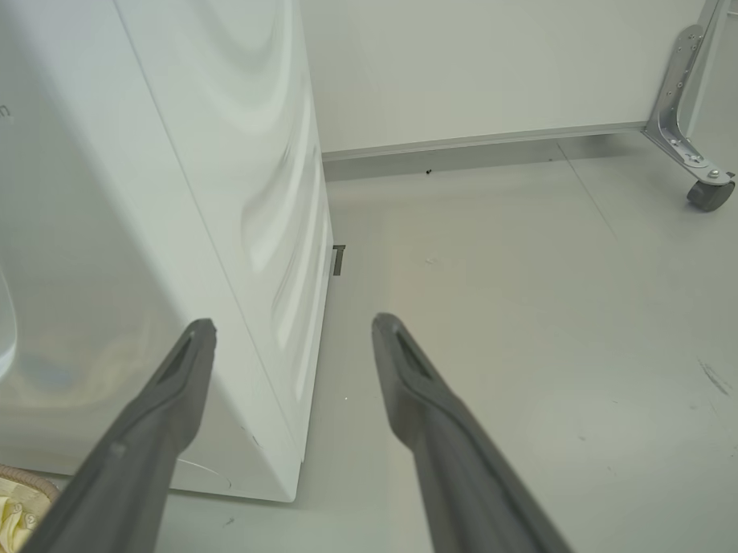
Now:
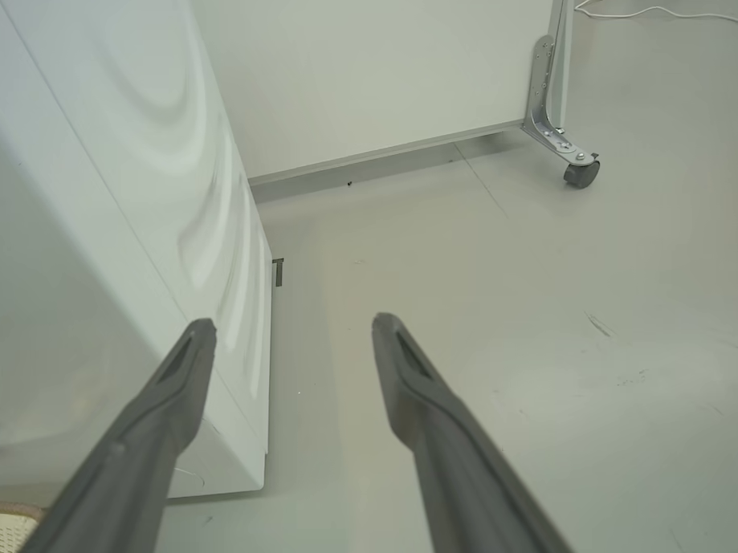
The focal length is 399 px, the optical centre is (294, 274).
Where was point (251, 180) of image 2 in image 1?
[325, 155]
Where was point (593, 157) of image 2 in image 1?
[729, 177]
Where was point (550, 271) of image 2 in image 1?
[663, 306]
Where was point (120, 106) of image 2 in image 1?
[197, 33]
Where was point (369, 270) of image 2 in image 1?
[440, 272]
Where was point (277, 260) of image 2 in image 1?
[338, 246]
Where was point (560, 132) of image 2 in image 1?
[688, 141]
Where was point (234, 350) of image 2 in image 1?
[286, 346]
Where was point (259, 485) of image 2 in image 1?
[290, 497]
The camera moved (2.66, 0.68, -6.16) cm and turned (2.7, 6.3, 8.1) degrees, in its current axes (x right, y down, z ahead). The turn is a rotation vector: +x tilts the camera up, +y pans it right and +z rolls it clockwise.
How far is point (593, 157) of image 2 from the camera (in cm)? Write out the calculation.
Same point in image 1: (729, 177)
Lens distortion: too large to triangulate
Estimated depth ≈ 71.7 cm
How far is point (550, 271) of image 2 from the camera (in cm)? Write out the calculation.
Same point in image 1: (663, 306)
Lens distortion: too large to triangulate
Estimated depth ≈ 61.2 cm
